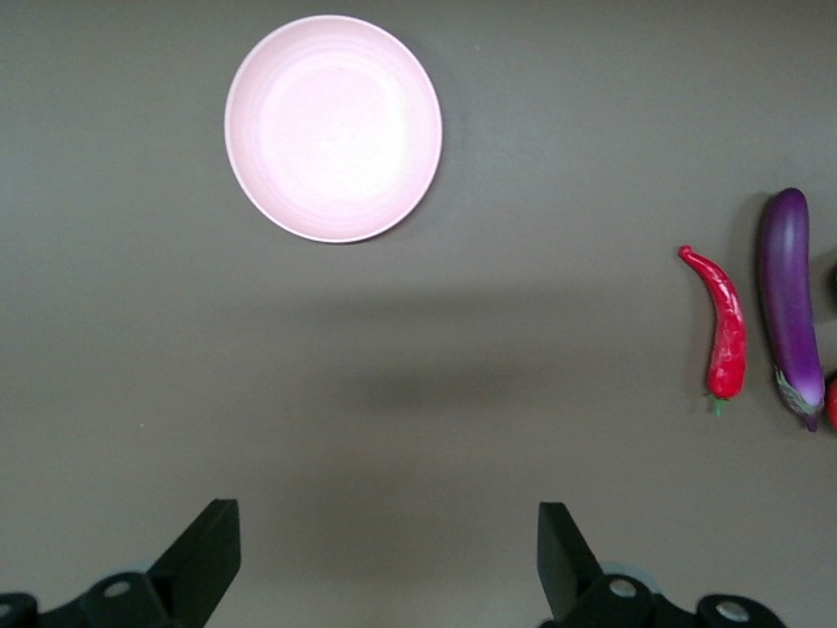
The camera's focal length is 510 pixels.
- the depth at the eggplant @ (782, 238)?
(1) 47.1 cm
(2) 66.1 cm
- (1) 47.1 cm
- How far is the red chili pepper @ (725, 378) from where the picture was taken?
(1) 34.6 cm
(2) 50.7 cm
- (2) 50.7 cm
- Tell me how far into the scene the pink plate @ (332, 121) sits, measured from the camera.
(1) 47.4 cm
(2) 16.0 cm
(3) 27.5 cm
- (1) 47.4 cm
- I'd like the real length of the eggplant @ (782, 238), please.
(1) 23.1 cm
(2) 13.5 cm
- (1) 23.1 cm
